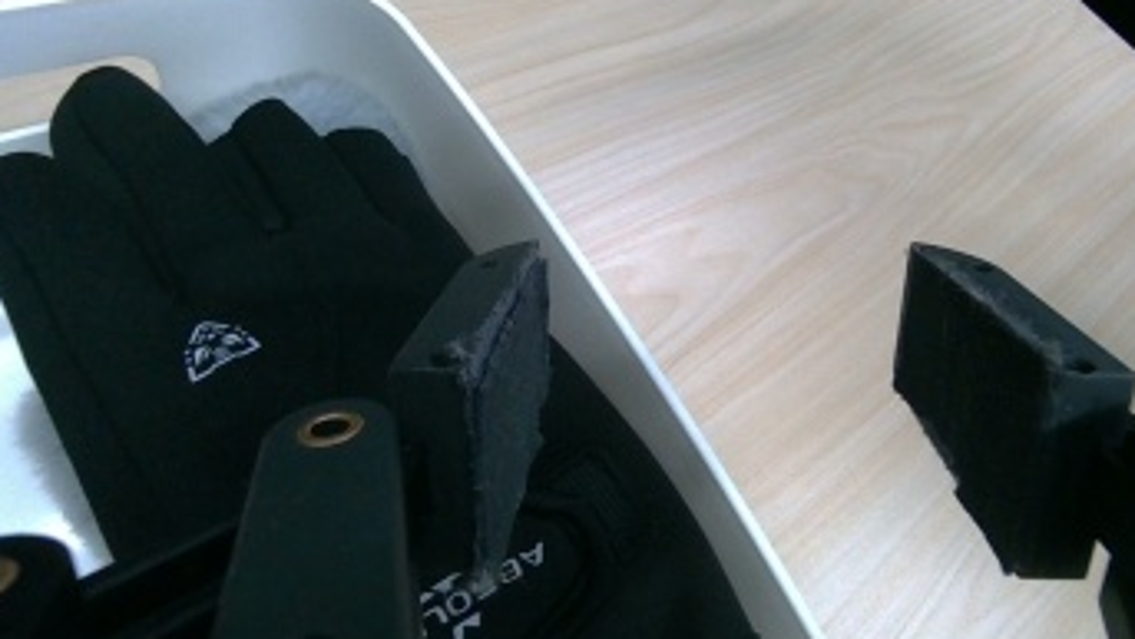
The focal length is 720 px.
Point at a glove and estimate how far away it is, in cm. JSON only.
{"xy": [226, 269], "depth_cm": 16.6}
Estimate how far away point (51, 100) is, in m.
0.266
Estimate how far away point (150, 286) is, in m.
0.161
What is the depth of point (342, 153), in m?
0.200
